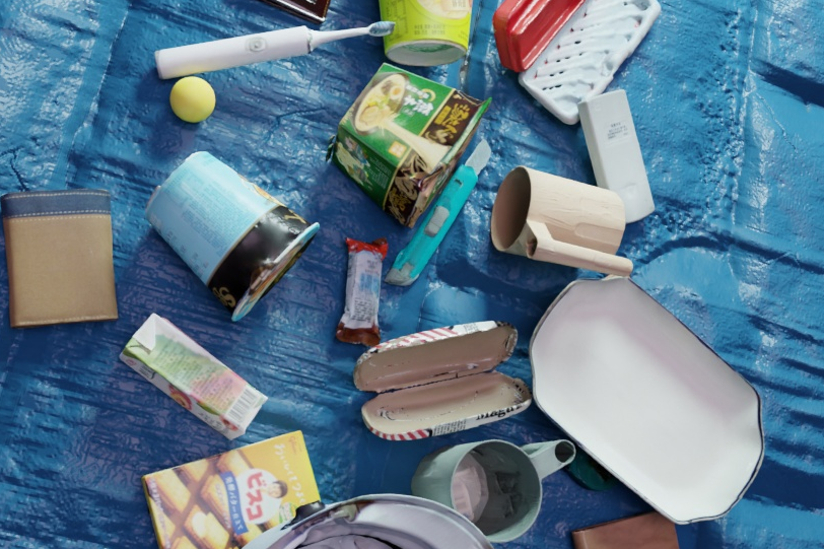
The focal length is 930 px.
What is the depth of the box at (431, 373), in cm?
84.1
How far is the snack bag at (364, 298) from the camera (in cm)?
86.1
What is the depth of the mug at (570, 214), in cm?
88.7
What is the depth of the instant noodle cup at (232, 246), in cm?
80.0
